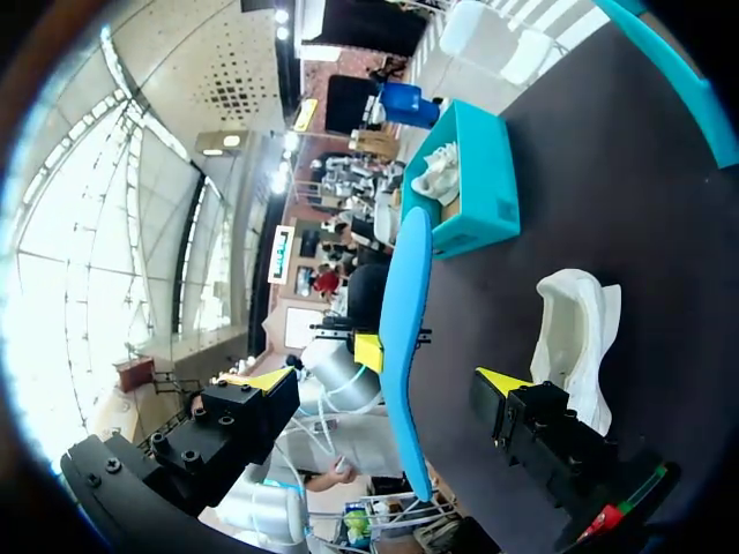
Prompt: Guess how far point (213, 127) is from the lens. Use m. Format: JSON
Response: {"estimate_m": 4.27}

Prompt: What's the length of the vector from point (213, 127) to point (312, 212) (m)? Format: JSON
Response: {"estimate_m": 4.07}

Prompt: From this vantage point, how far off is point (372, 154) (m)? Format: JSON
Response: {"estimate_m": 4.61}

Prompt: I need to know if point (232, 181) is closer than 3 m to the camera. Format: JSON
Response: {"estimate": false}

